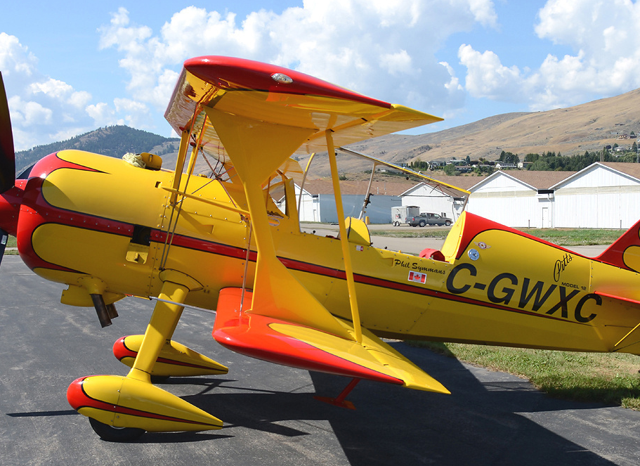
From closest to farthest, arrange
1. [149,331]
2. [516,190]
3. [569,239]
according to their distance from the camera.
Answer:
[149,331], [569,239], [516,190]

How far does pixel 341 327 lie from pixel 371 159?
1.85m

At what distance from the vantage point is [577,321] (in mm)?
5727

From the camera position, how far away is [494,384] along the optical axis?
6.71 metres

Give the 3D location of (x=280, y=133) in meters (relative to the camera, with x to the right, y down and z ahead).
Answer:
(-0.36, -0.92, 4.83)

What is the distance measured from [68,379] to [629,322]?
273 inches

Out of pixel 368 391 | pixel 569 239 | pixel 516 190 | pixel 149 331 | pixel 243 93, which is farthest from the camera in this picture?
pixel 516 190

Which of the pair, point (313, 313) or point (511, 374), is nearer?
point (313, 313)

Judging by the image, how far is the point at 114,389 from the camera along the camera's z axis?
471cm

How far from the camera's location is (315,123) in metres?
4.66

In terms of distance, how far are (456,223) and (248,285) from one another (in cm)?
249

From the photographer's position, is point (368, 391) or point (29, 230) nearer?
point (29, 230)

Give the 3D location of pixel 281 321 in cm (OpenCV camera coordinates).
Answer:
(-36, 83, 473)

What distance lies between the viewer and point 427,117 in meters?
3.88

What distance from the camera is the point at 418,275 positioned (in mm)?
5500

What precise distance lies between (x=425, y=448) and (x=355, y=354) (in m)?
1.39

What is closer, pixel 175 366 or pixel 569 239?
pixel 175 366

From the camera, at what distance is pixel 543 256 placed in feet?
18.9

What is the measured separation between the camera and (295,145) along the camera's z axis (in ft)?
15.9

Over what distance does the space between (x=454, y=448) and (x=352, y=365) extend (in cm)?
198

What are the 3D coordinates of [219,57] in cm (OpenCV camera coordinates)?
(-76, -133, 399)

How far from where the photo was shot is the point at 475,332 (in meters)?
5.61

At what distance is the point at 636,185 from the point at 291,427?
44342mm
